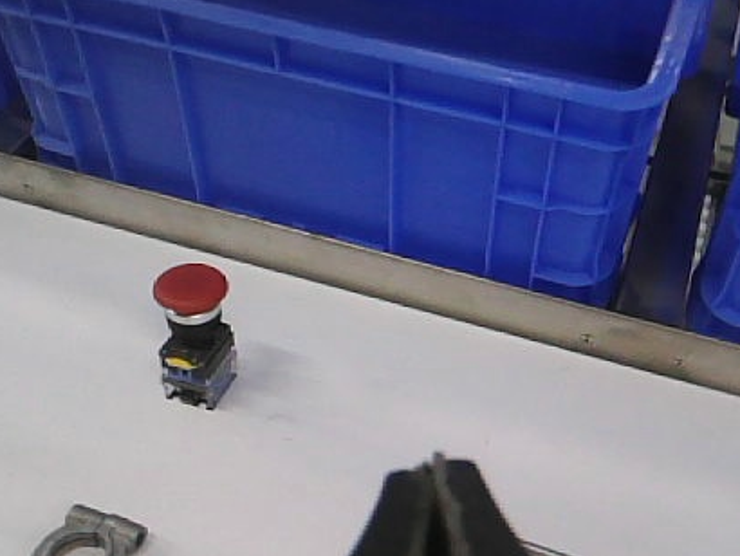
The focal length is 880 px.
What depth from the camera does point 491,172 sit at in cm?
47.5

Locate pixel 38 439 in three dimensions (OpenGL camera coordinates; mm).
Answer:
(-170, -84, -471)

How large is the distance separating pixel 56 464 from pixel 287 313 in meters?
0.158

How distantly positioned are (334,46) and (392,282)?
0.157 m

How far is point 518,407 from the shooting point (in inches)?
19.42

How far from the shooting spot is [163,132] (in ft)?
1.824

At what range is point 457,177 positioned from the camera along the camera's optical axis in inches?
19.17

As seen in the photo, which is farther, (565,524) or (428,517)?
(565,524)

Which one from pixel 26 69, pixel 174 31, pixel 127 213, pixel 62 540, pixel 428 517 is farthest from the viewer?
pixel 127 213

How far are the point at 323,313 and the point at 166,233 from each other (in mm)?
130

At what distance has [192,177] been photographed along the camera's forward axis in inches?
22.61

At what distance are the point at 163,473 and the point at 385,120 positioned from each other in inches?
8.56

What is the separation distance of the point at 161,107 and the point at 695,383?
1.170 feet

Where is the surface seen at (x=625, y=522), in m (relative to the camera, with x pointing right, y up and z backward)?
(0.127, -0.122, -0.433)

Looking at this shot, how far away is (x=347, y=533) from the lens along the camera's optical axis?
429 mm

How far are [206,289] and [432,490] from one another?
364 millimetres

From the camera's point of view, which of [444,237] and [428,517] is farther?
[444,237]

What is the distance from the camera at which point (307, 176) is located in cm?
53.3

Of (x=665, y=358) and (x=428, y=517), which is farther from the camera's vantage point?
(x=665, y=358)

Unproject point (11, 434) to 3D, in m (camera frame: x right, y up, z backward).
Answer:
(-0.185, -0.081, -0.474)

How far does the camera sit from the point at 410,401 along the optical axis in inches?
19.49

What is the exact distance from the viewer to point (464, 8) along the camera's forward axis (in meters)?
0.726

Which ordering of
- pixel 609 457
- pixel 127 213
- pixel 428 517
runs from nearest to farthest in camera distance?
pixel 428 517 < pixel 609 457 < pixel 127 213
